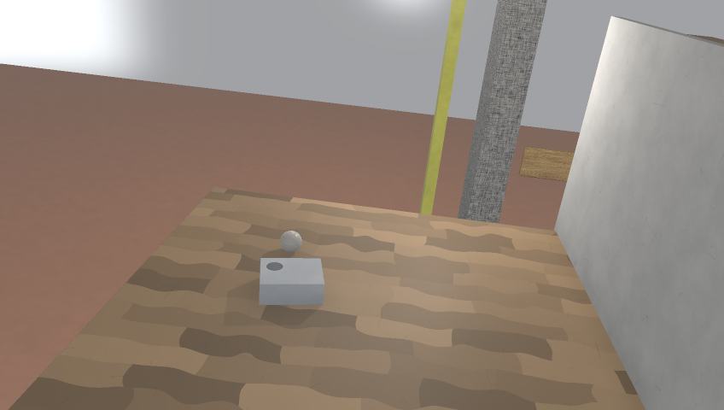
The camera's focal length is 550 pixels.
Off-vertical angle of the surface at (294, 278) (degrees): 90
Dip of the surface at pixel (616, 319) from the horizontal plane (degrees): 90
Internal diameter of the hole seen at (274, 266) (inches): 1.1
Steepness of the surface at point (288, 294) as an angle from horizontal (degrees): 90
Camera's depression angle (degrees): 24
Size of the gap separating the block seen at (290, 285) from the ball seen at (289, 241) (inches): 2.8
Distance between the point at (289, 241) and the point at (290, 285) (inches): 6.1
